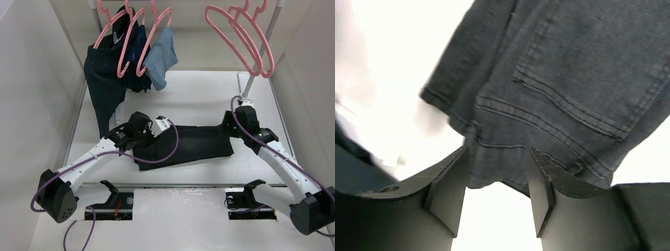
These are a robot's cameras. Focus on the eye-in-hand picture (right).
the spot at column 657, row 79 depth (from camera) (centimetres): 16.7
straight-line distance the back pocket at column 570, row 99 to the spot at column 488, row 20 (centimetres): 13.1
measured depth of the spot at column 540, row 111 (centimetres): 20.5
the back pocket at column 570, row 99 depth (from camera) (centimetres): 18.7
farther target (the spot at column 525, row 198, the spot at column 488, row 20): spot at column 525, row 198
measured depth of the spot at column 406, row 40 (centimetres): 27.3
